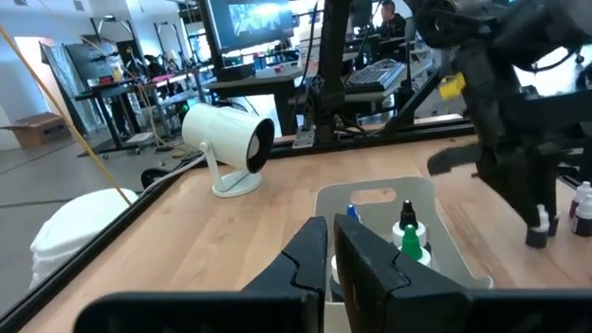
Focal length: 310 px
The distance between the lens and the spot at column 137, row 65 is 4152 millimetres.
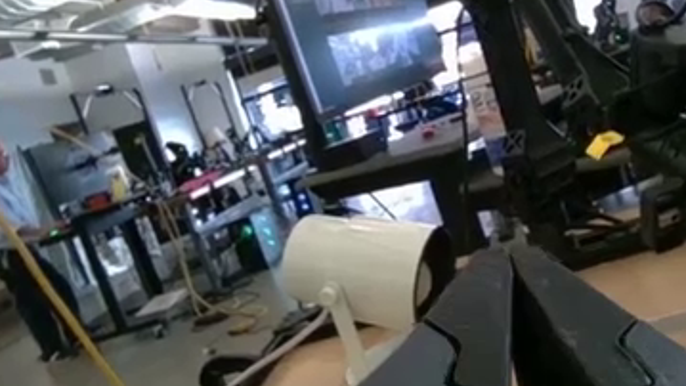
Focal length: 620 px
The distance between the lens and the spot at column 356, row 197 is 1481 millimetres.
